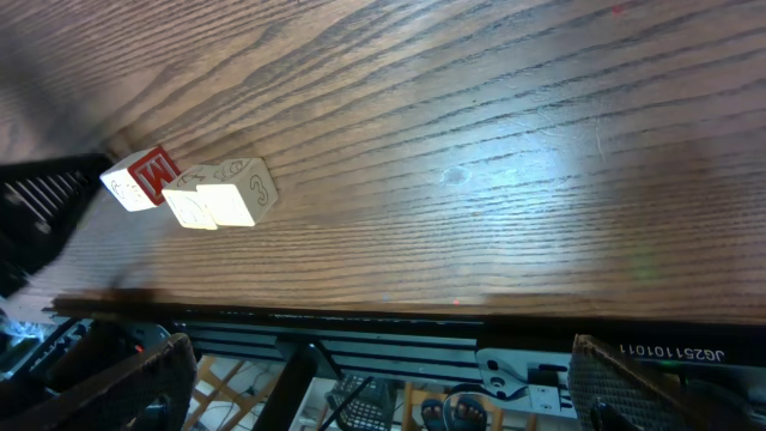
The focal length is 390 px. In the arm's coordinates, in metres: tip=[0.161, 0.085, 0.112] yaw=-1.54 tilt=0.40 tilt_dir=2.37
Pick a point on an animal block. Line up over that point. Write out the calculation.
Animal block: pixel (137, 178)
Where the gripper would land: (455, 129)
Error right in the image ≈ -0.188 m
Error up in the image ≈ -0.049 m
Image right, in the arm's axes = (cos(yaw), sin(yaw)) = (cos(-1.54), sin(-1.54)) = (0.031, -1.000)
Image up, in the arm's axes = (-sin(yaw), cos(yaw)) = (1.000, 0.031)
Move = error right · image right + error up · image up = -0.188 · (0.031, -1.000) + (-0.049) · (1.000, 0.031) = (-0.055, 0.186) m
New position = tip + move = (0.161, 0.085) + (-0.055, 0.186) = (0.106, 0.271) m
Length of the move = √((-0.055)² + 0.186²) = 0.194 m
Lined up already (within 0.02 m)? 0.194 ≥ 0.02, so no
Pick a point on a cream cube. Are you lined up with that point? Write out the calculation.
Cream cube: pixel (237, 193)
Where the gripper would land: (455, 129)
Error right in the image ≈ -0.112 m
Error up in the image ≈ -0.043 m
Image right, in the arm's axes = (cos(yaw), sin(yaw)) = (cos(-1.54), sin(-1.54)) = (0.031, -1.000)
Image up, in the arm's axes = (-sin(yaw), cos(yaw)) = (1.000, 0.031)
Move = error right · image right + error up · image up = -0.112 · (0.031, -1.000) + (-0.043) · (1.000, 0.031) = (-0.046, 0.111) m
New position = tip + move = (0.161, 0.085) + (-0.046, 0.111) = (0.115, 0.196) m
Length of the move = √((-0.046)² + 0.111²) = 0.120 m
Lined up (within 0.02 m)? 0.120 ≥ 0.02, so no
